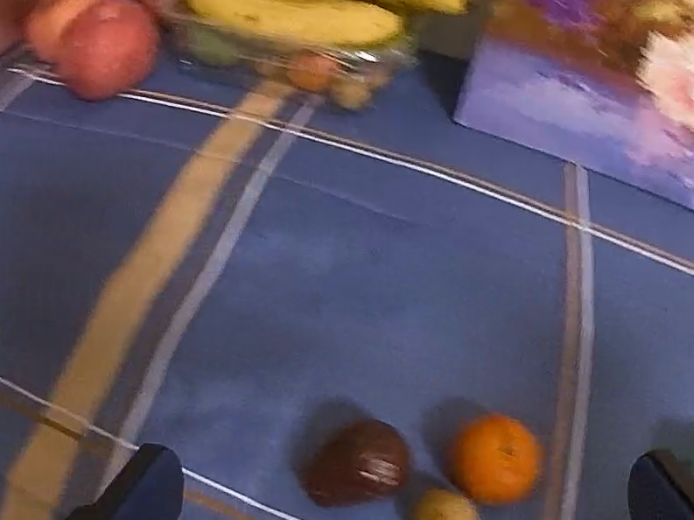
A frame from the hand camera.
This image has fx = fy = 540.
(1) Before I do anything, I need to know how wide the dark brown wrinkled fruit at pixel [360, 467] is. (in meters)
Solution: 0.030 m
